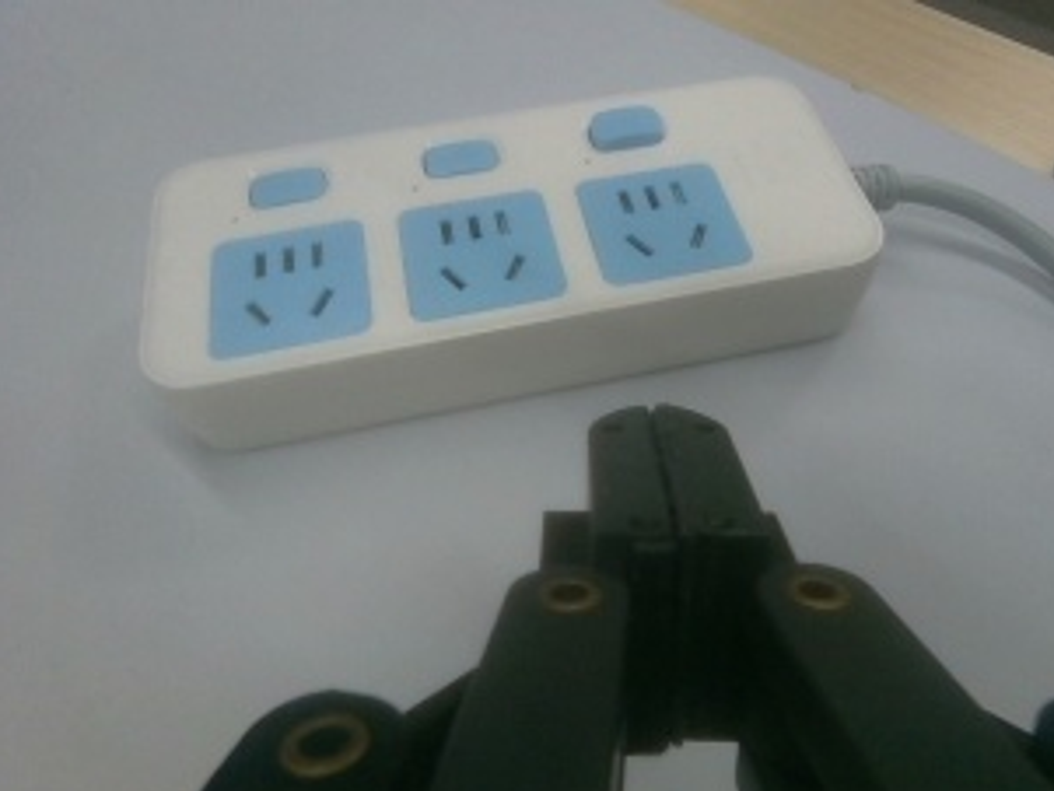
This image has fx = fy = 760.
How long does the white power strip measure from end to end? In m, please. Digits only.
=> 0.165
From this vantage point, how far off is the white power strip? In m, please. Digits only.
=> 0.169
